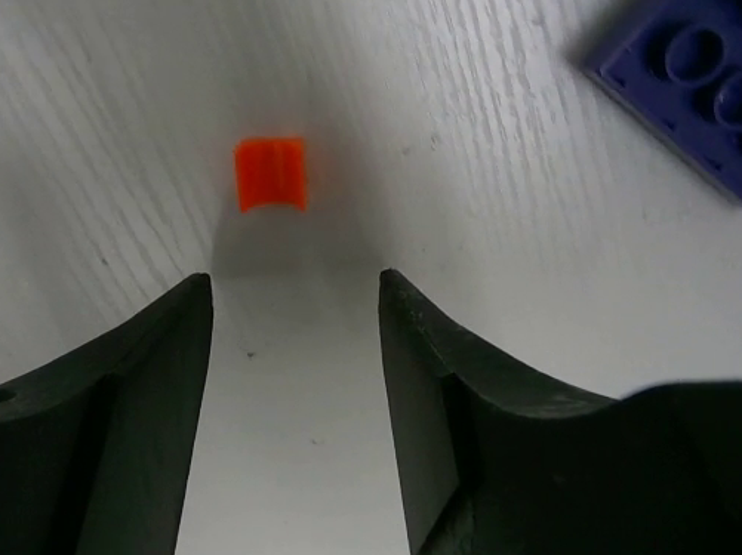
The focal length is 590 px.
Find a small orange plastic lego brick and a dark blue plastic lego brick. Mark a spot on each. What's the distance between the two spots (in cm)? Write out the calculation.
Small orange plastic lego brick: pixel (271, 163), depth ~ 14.3 cm
Dark blue plastic lego brick: pixel (692, 59), depth ~ 12.6 cm
Gap across the image ~ 9.5 cm
Depth gap = 14.3 - 12.6 = 1.7 cm
Straight-line distance = sqrt(gap across the image**2 + depth gap**2) = sqrt(9.5**2 + 1.7**2) = 9.7 cm
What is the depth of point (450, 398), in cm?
7.3
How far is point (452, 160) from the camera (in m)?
0.146
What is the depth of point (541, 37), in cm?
13.4
